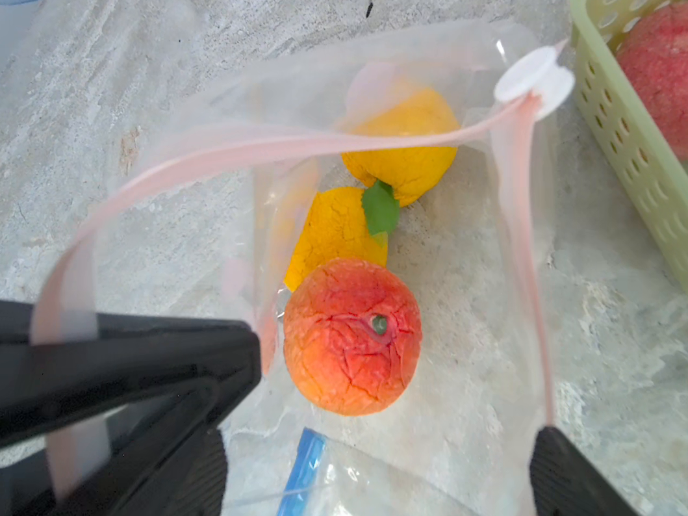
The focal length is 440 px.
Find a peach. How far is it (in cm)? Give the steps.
Pixel: (352, 337)
Edges: (284, 336), (422, 336)
Size in pixels = 422 - 284 = 138 px
True size ≈ 5.9 cm
Depth = focal length * true size / size in pixels = 440 * 5.9 / 138 = 18.8 cm
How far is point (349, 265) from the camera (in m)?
0.197
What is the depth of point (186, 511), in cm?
7.7
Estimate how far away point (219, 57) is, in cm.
34.1
